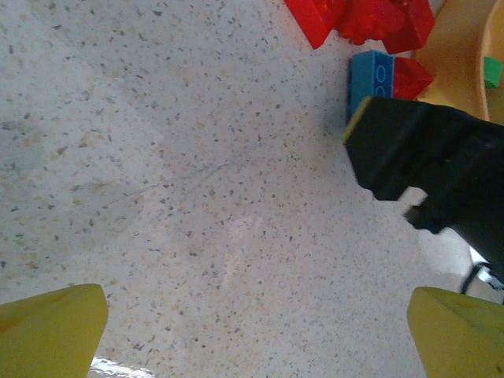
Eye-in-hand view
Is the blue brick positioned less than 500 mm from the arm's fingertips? Yep.
